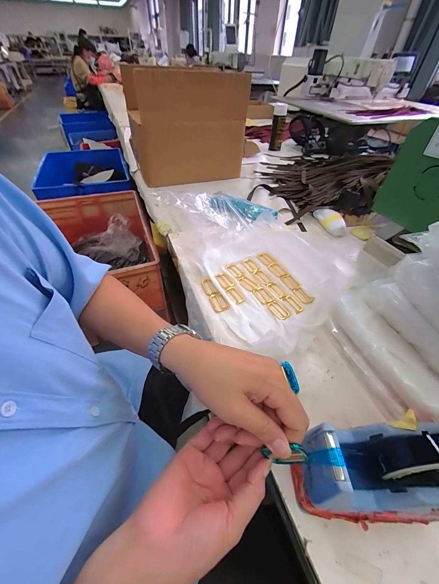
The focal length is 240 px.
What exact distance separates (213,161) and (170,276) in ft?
1.971

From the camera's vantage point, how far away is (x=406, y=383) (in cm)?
31.0

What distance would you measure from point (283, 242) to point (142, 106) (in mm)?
660

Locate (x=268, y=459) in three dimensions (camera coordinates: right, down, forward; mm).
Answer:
(51, 176, 252)

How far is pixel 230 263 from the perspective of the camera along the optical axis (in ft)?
1.861

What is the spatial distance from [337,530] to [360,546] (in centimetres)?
2.3

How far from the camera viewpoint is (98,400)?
0.264 meters

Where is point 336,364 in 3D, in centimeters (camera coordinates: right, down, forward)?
(19.1, 11.9, 39.4)

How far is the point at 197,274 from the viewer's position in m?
0.540

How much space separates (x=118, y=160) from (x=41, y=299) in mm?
2578

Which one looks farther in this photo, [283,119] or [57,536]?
[283,119]

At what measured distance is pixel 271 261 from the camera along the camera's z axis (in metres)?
0.581

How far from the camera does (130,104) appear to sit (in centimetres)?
82.4

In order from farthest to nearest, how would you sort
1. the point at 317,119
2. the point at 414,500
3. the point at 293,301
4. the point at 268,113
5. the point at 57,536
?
1. the point at 268,113
2. the point at 317,119
3. the point at 293,301
4. the point at 414,500
5. the point at 57,536

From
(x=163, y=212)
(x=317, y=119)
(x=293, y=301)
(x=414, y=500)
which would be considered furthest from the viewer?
(x=317, y=119)

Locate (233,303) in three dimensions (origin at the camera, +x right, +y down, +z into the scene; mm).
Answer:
(27, 23, 470)

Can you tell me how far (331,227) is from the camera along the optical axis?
26.97 inches

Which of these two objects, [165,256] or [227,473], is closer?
[227,473]

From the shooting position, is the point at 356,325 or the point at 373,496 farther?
the point at 356,325

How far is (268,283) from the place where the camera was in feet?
1.717

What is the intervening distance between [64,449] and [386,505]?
300mm

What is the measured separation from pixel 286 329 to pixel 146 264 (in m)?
0.814

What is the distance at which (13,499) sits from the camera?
16.4 centimetres
